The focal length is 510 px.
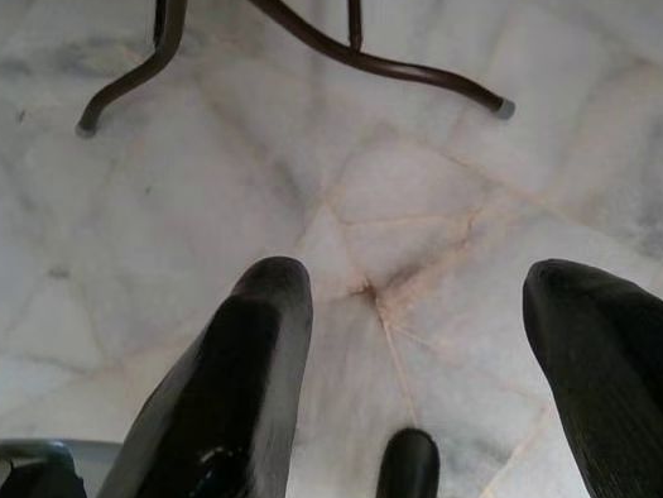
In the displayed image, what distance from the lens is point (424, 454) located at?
0.61 metres

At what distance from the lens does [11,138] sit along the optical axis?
0.86 metres

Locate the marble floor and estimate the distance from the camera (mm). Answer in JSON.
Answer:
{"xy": [359, 183], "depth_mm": 716}

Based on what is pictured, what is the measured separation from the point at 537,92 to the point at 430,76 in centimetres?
18.4

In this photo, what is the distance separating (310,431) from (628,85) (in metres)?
0.64

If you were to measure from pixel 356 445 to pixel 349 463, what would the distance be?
0.02m

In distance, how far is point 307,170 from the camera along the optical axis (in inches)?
28.97

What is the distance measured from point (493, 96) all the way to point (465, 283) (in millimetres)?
250

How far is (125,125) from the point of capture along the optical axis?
2.707ft

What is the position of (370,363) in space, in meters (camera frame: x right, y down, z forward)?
(0.051, 0.148, 0.661)

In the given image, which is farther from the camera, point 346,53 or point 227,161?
point 227,161

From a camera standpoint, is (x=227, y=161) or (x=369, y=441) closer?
(x=369, y=441)

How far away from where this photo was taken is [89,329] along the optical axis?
0.76 meters

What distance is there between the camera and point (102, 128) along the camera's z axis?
0.83 m

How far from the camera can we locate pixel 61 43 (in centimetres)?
86.7

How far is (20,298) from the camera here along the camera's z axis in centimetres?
79.1

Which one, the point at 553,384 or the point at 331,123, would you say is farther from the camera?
the point at 331,123

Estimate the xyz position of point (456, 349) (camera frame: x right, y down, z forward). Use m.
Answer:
(0.159, 0.128, 0.646)
